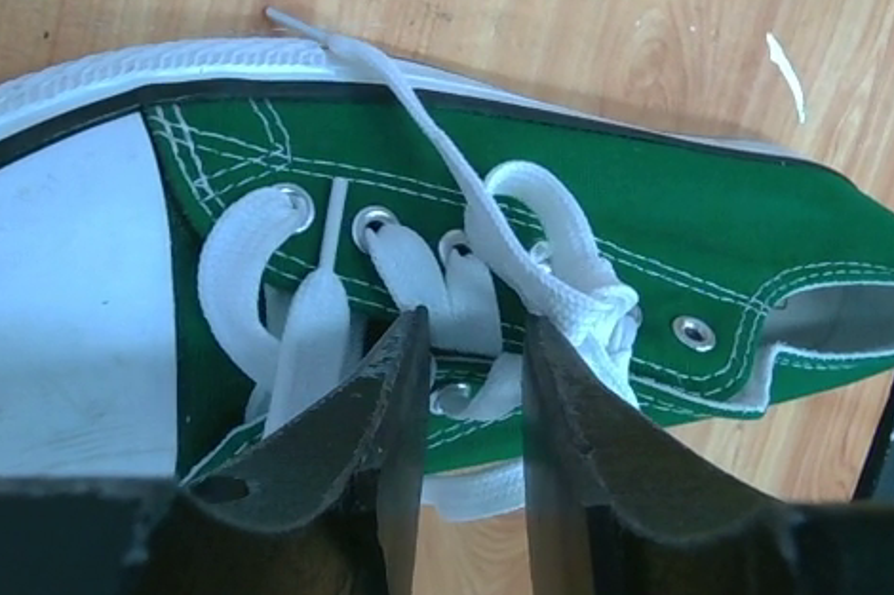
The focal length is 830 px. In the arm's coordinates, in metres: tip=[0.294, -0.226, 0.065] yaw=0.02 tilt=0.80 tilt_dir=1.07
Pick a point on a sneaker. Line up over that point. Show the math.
Sneaker: pixel (97, 272)
Where the gripper would land: (471, 326)
Offset right in the picture ≈ -0.061 m
Offset up in the picture ≈ 0.014 m
Picture right, in the arm's axes = (cos(yaw), sin(yaw)) = (cos(0.02), sin(0.02)) = (1.000, 0.020)
Picture up, in the arm's axes = (-sin(yaw), cos(yaw)) = (-0.020, 1.000)
Move = offset right * picture right + offset up * picture up = -0.061 * (1.000, 0.020) + 0.014 * (-0.020, 1.000) = (-0.061, 0.013) m
Goal = tip + move = (0.294, -0.226) + (-0.061, 0.013) = (0.233, -0.213) m
Length of the move = sqrt((-0.061)^2 + 0.013^2) = 0.062 m
Lined up before the move (within 0.02 m)? 0.062 >= 0.02, so no
